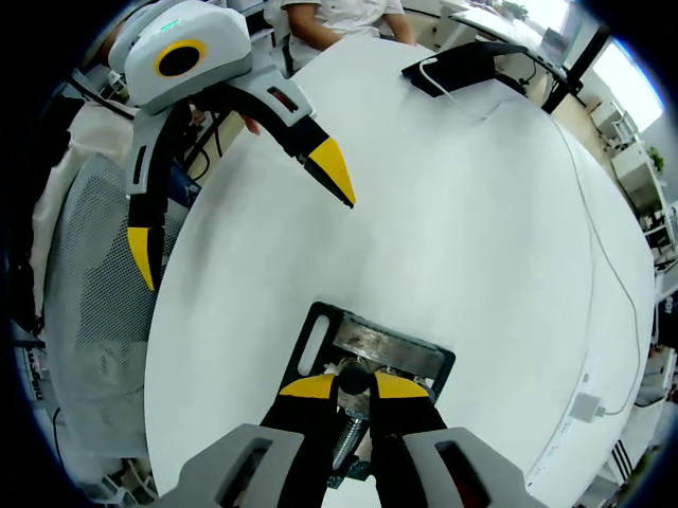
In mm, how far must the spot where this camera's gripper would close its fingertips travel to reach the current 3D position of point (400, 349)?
35

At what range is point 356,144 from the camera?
0.22 meters

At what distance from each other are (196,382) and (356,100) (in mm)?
384

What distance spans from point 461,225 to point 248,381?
25.5 cm

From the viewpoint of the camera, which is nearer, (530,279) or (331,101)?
(530,279)

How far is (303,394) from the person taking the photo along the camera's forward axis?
7.8cm

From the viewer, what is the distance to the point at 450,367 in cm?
17.3

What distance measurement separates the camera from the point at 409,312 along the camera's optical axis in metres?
0.19

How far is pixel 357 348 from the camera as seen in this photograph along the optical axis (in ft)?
0.46

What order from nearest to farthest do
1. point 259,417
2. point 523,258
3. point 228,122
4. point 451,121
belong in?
1. point 259,417
2. point 523,258
3. point 451,121
4. point 228,122

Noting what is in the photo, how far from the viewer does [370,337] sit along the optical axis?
14.4 centimetres

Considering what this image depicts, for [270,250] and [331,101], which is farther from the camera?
[331,101]

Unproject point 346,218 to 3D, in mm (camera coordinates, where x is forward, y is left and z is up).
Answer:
(202, 3, 47)

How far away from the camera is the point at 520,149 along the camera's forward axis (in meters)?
0.22

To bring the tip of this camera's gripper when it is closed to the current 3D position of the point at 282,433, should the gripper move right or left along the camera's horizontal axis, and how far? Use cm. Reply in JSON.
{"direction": "left", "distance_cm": 2.4}

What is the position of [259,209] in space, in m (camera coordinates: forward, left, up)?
(0.205, 0.090, 0.060)

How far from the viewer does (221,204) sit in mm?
207

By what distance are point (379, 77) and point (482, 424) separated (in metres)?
0.47

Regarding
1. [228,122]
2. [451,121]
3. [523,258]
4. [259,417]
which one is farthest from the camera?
[228,122]

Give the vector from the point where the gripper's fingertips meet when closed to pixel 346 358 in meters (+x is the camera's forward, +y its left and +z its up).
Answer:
(0.019, 0.006, 0.002)

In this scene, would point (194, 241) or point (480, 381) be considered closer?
point (480, 381)

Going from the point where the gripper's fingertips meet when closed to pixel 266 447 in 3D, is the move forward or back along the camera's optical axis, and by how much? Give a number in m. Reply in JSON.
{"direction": "back", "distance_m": 0.078}

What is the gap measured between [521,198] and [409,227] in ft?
0.53

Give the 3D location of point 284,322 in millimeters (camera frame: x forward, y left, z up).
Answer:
(187, 57, -46)

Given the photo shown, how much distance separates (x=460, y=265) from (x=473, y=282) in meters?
0.02

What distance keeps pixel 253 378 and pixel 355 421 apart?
0.10m

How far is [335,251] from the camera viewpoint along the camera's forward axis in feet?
0.65
